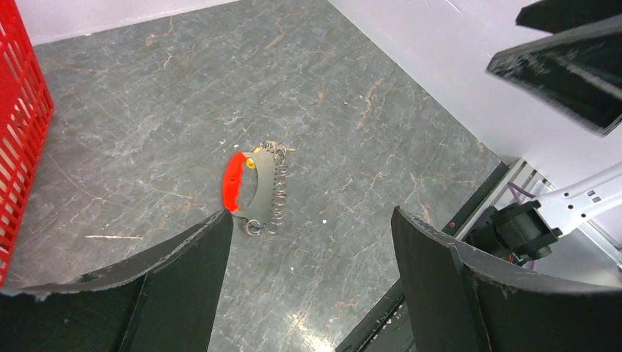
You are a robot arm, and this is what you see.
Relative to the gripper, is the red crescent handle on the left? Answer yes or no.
yes
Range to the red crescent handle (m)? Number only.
0.520
